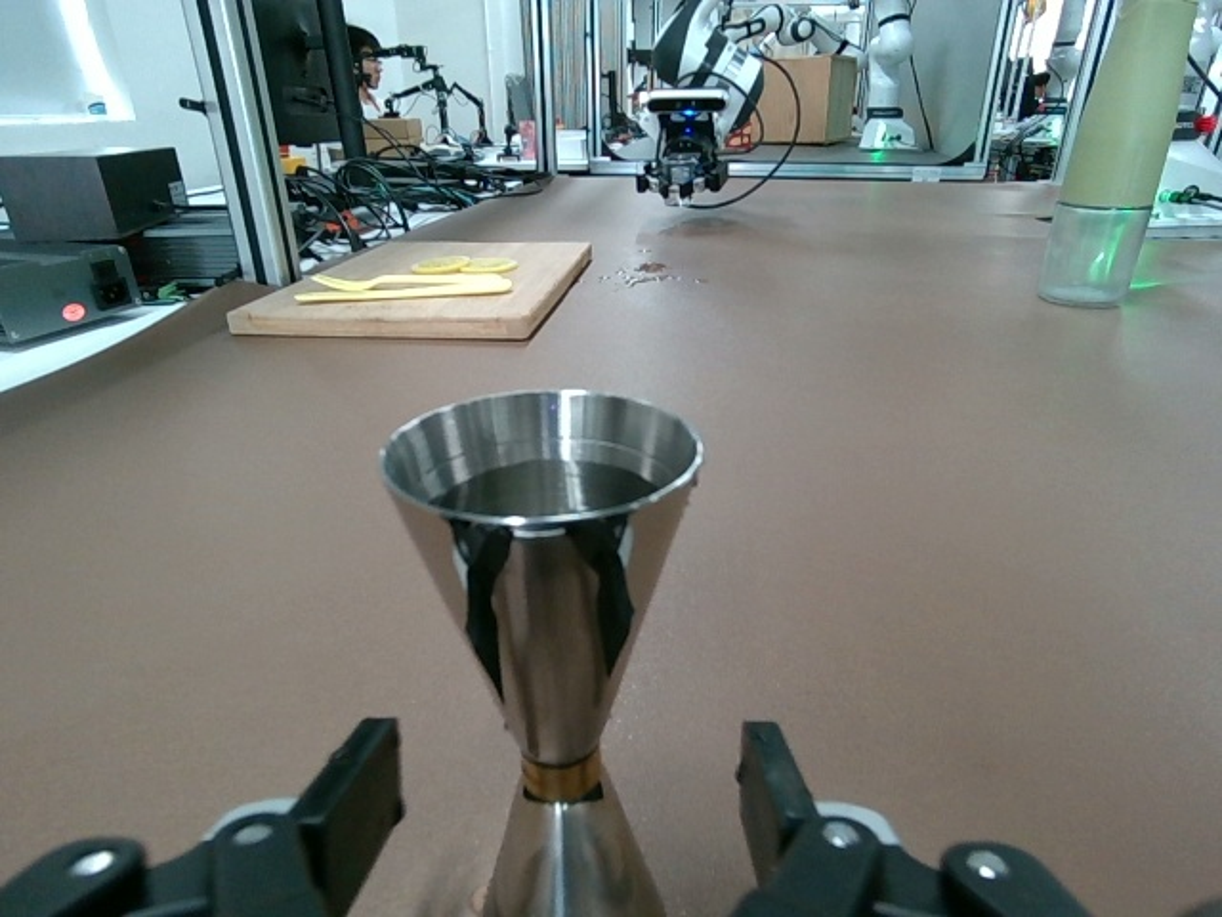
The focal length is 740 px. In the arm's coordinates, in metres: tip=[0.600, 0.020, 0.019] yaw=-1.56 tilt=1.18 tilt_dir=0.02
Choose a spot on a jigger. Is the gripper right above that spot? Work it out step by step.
Jigger: pixel (541, 501)
Where the gripper would land: (571, 746)
Offset right in the image ≈ -0.001 m
Offset up in the image ≈ -0.005 m (measured parallel to the ground, though from here the point appears above the landing spot)
Image right, in the arm's axes = (cos(yaw), sin(yaw)) = (cos(-1.56), sin(-1.56)) = (0.011, -1.000)
Image up, in the arm's axes = (-sin(yaw), cos(yaw)) = (1.000, 0.011)
Move = offset right × image right + offset up × image up = -0.001 × (0.011, -1.000) + (-0.005) × (1.000, 0.011) = (-0.005, 0.001) m
Goal = tip + move = (0.600, 0.020) + (-0.005, 0.001) = (0.595, 0.021) m
Length of the move = √((-0.005)² + 0.001²) = 0.005 m
Lined up (within 0.02 m)? 0.005 < 0.02, so yes
